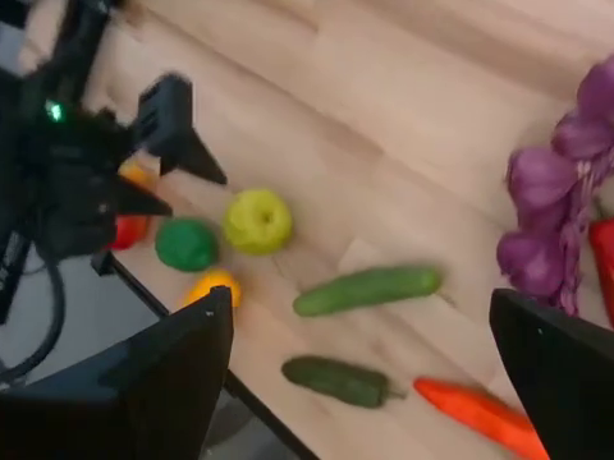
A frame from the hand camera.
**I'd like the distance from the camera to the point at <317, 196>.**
46.3 centimeters.

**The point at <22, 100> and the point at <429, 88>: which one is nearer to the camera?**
The point at <22, 100>.

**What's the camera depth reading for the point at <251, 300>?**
51.3 centimeters.

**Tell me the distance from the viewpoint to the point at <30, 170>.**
25.5 centimeters.

